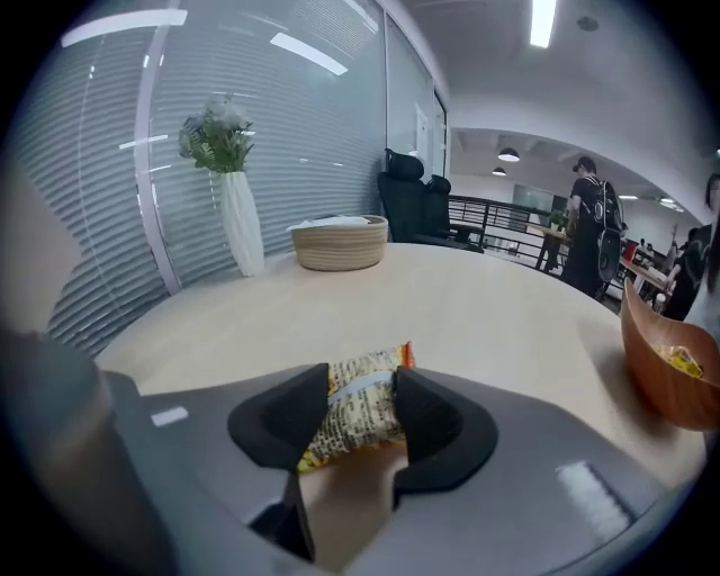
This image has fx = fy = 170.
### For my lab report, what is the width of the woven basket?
approximately 83 millimeters

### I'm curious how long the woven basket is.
approximately 185 millimeters

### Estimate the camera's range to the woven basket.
approximately 309 millimeters

